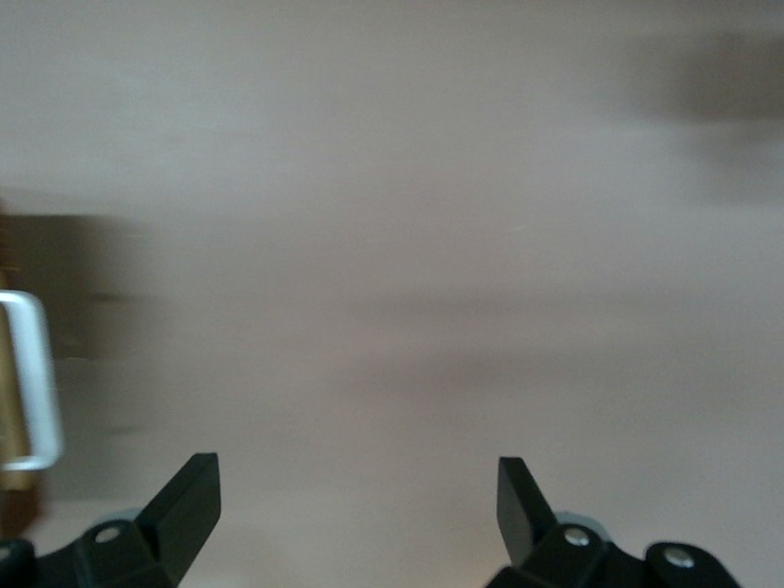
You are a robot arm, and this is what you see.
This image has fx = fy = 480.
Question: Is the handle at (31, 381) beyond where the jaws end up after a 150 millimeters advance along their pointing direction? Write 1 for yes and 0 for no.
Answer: 1

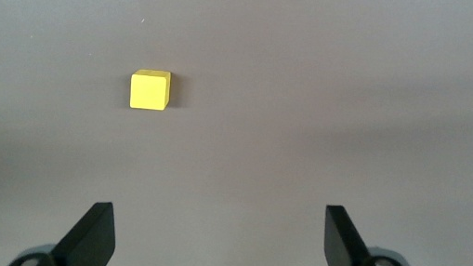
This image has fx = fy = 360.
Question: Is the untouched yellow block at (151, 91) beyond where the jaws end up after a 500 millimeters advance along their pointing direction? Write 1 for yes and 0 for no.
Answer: 0

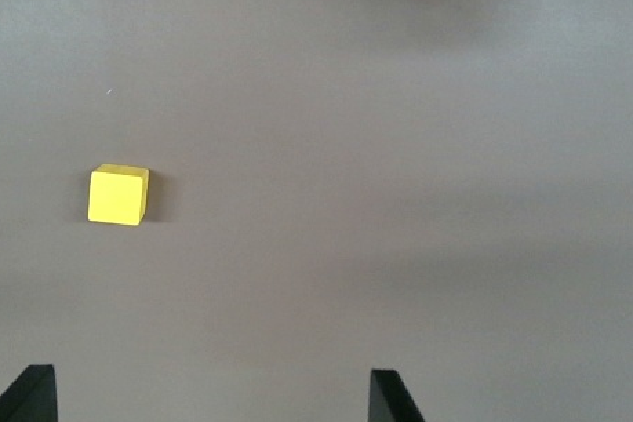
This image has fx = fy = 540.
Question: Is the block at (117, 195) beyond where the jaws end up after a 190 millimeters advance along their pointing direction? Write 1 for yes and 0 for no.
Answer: 1

